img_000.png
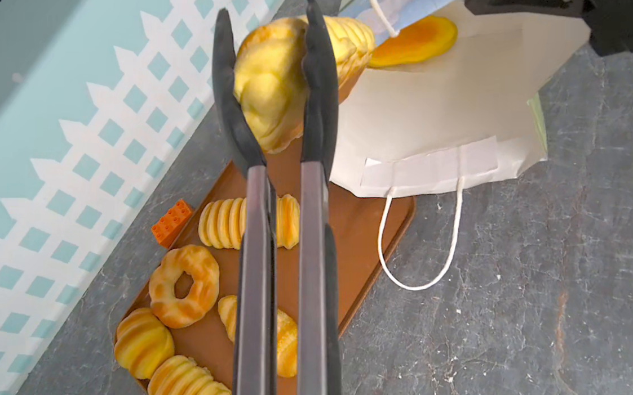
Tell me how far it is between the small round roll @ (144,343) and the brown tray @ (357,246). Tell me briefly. The distance is about 285 mm.
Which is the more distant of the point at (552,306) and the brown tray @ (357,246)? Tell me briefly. The brown tray @ (357,246) is the farther one.
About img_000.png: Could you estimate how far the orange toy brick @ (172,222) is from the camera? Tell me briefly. Approximately 534 mm.
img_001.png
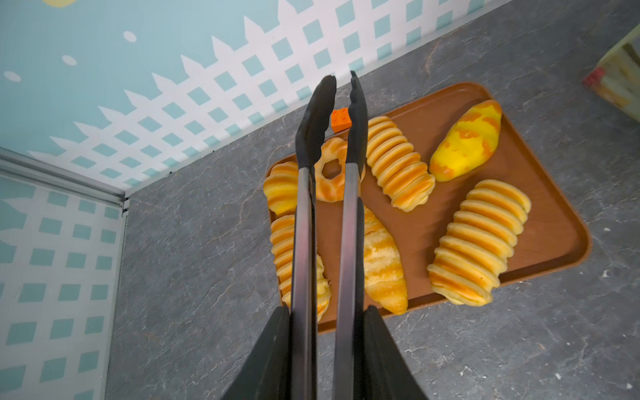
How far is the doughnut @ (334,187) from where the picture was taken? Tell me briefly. Maybe 341 mm.
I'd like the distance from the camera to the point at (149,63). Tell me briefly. Somewhere near 361 mm.
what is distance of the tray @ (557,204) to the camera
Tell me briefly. About 270 mm.
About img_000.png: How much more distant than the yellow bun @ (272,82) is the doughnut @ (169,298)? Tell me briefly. Roughly 319 mm.
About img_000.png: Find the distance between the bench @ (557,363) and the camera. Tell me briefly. Around 363 mm.
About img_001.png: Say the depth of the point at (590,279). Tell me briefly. Depth: 243 mm.
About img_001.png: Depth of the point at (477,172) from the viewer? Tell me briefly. I'd say 311 mm.
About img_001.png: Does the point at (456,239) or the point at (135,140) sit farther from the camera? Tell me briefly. That would be the point at (135,140).
